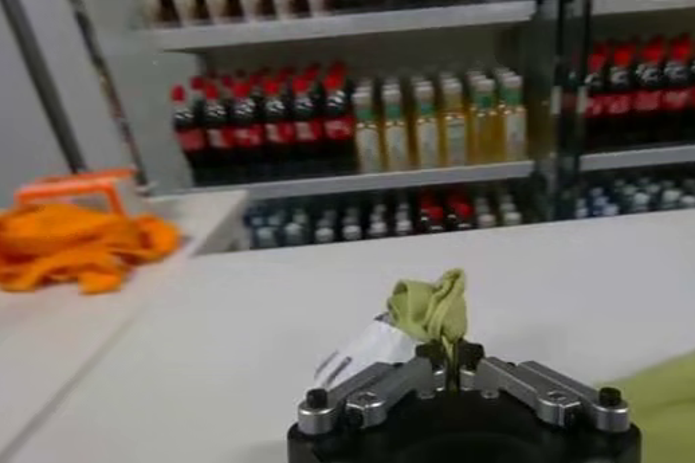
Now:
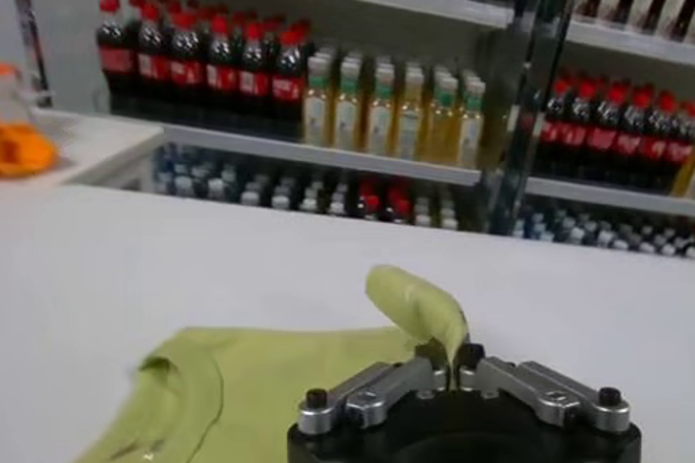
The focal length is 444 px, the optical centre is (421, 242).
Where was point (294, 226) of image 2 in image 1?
[388, 251]
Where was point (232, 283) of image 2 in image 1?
[356, 311]
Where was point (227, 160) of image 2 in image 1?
[295, 204]
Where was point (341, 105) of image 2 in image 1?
[390, 130]
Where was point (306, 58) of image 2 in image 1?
[349, 95]
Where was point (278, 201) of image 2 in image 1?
[349, 232]
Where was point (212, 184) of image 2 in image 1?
[289, 229]
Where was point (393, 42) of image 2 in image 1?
[422, 59]
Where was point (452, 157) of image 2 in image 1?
[503, 154]
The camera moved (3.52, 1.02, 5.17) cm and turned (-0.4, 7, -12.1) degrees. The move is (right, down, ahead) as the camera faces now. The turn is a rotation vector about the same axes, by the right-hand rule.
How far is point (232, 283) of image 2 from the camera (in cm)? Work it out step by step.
Same point in image 1: (356, 311)
Lens distortion: small
With the camera's turn undone = (356, 311) rotated by (0.4, -7, 12.1) degrees = (287, 288)
Parallax in x = 287 - 232 = 55 px
Pixels from centre = 287 - 421 = -134 px
Depth = (focal length × move right - pixels from centre × move ahead) / parallax = (444 × 3.52 - (-134) × 5.17) / 55 = (1562.88 - (-692.78)) / 55 = 2255.66 / 55 = 41.0 cm
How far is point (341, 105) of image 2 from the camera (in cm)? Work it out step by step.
Same point in image 1: (390, 130)
Lens distortion: small
With the camera's turn undone = (390, 130) rotated by (0.4, -7, 12.1) degrees = (360, 115)
Parallax in x = 360 - 341 = 19 px
Pixels from centre = 360 - 421 = -61 px
Depth = (focal length × move right - pixels from centre × move ahead) / parallax = (444 × 3.52 - (-61) × 5.17) / 19 = (1562.88 - (-315.37)) / 19 = 1878.25 / 19 = 98.9 cm
